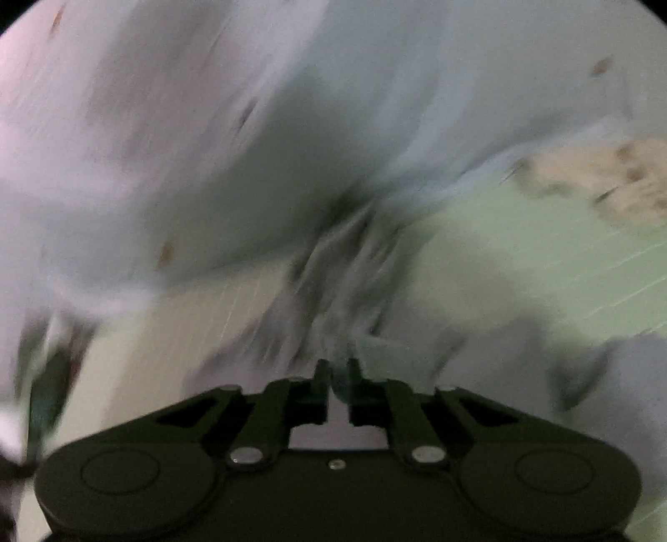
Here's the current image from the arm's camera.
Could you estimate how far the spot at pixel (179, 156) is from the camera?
35.8 centimetres
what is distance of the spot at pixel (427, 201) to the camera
43.8 centimetres
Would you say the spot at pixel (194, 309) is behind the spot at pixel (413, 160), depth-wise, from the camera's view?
Yes
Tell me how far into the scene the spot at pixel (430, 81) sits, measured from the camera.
32.5 centimetres
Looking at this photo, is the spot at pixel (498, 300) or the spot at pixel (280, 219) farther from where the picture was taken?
The spot at pixel (280, 219)
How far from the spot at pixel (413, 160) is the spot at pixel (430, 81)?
12.0 centimetres
